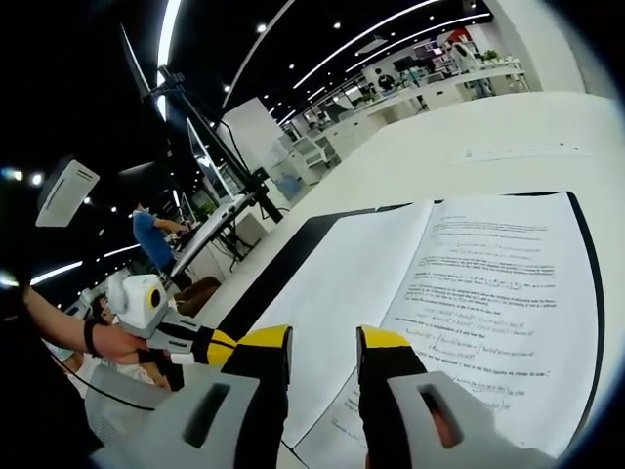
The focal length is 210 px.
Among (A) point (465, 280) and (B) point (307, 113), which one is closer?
(A) point (465, 280)

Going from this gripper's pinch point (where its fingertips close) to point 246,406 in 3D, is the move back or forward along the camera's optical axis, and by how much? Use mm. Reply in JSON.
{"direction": "back", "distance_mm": 83}

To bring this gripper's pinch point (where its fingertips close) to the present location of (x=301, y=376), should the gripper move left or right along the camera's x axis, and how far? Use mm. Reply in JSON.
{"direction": "left", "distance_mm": 22}

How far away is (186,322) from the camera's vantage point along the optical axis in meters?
0.23

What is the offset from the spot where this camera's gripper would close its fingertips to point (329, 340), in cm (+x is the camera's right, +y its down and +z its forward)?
(0.4, 3.3, 5.0)

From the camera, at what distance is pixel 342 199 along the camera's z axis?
0.44 meters

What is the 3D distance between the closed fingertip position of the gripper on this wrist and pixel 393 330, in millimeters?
58

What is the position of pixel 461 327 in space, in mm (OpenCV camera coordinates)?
(98, 62, 110)

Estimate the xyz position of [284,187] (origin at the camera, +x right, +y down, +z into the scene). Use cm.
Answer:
(-69.8, -101.1, 389.8)

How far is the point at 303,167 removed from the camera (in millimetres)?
3421

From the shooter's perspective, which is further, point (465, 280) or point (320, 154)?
point (320, 154)

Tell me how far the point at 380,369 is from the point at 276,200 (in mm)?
2118

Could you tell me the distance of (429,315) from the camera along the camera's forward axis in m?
0.14

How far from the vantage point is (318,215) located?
44.8cm

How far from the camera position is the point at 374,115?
2.24m

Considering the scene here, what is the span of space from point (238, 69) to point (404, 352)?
13.709 ft

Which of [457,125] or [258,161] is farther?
[258,161]

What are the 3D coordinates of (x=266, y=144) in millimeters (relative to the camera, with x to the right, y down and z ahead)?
(-1181, -2060, 4045)

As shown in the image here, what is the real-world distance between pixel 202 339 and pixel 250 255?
324 millimetres

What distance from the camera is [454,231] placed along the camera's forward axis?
17.7cm

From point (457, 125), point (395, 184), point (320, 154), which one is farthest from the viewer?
point (320, 154)

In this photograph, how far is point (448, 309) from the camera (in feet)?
0.42

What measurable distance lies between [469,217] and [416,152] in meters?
0.30

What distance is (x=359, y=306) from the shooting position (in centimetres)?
18.9

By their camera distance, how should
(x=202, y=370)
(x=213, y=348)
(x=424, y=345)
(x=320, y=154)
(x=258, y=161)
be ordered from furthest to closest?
(x=258, y=161)
(x=320, y=154)
(x=202, y=370)
(x=213, y=348)
(x=424, y=345)

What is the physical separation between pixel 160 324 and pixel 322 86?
6.04 meters

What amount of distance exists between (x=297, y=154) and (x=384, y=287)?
137.09 inches
